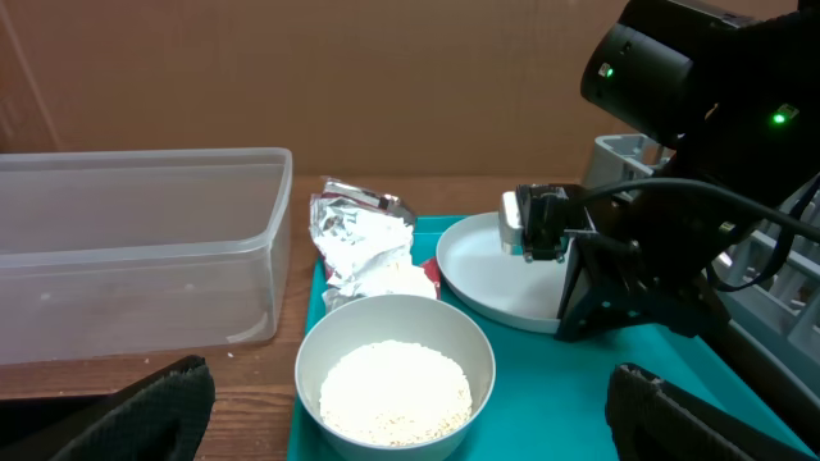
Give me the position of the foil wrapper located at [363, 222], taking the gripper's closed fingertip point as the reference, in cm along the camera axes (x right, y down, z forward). (-4.5, -4.3, 29.3)
